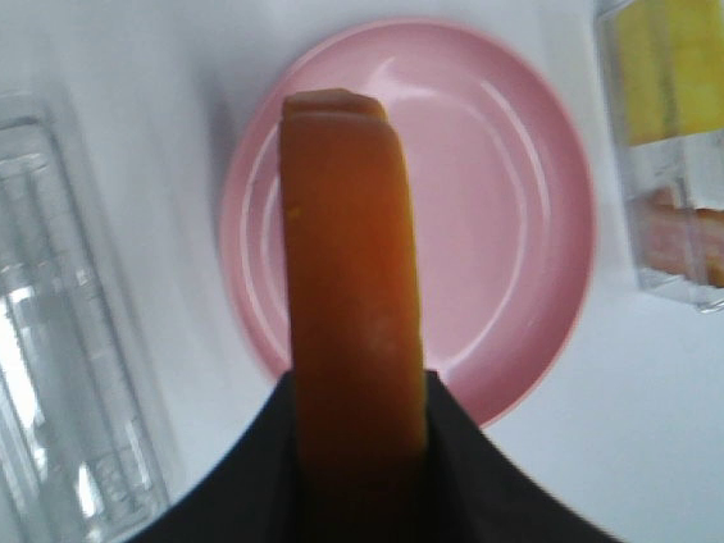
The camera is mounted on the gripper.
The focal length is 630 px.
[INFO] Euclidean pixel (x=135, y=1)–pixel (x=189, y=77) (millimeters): 39
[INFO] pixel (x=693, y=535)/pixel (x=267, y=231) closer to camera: pixel (x=267, y=231)
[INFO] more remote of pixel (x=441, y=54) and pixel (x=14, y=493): pixel (x=441, y=54)
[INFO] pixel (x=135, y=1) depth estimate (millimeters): 285
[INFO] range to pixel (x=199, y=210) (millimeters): 302
